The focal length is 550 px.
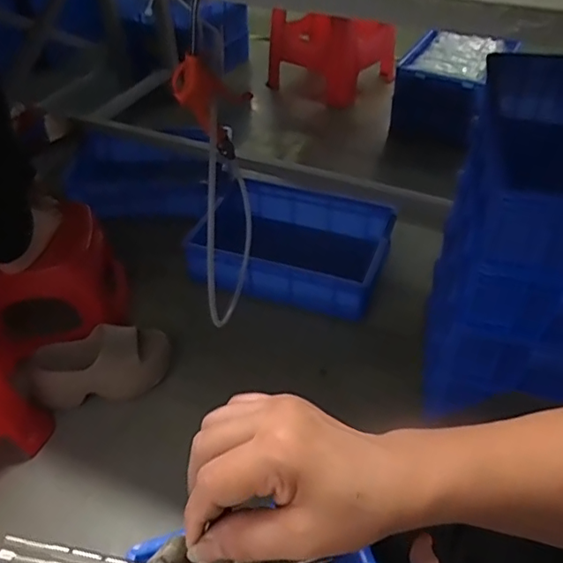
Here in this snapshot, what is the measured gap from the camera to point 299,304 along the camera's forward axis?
117.3cm

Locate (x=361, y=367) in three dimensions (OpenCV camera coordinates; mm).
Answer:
(148, 160, 1016)

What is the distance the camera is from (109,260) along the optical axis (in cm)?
107.9

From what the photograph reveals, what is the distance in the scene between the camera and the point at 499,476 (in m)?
0.298

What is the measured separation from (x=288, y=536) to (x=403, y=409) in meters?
0.707

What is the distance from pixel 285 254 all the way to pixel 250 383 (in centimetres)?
58.8

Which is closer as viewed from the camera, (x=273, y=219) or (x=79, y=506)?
(x=79, y=506)

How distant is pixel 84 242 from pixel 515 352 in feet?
2.514

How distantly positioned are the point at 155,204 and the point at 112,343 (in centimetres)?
54.7

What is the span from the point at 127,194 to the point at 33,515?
842mm

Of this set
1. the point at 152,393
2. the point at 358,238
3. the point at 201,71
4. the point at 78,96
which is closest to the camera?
the point at 201,71

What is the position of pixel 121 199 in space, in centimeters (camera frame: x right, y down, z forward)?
(-42.2, -21.5, 144.0)

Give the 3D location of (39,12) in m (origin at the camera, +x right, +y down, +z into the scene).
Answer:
(-0.703, -0.780, 1.587)

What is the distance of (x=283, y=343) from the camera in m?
1.056

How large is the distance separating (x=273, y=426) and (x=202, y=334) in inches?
31.24

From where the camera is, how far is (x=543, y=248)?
0.571 metres

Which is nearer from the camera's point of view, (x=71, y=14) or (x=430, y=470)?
(x=430, y=470)

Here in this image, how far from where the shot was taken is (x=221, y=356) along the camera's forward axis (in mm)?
1030

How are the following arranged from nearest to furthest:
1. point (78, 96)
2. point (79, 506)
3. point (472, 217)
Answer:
point (472, 217)
point (79, 506)
point (78, 96)

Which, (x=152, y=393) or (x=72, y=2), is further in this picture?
(x=72, y=2)

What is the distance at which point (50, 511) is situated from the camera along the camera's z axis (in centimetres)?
84.4

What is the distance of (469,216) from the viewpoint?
0.771 meters

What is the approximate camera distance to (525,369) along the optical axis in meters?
0.710
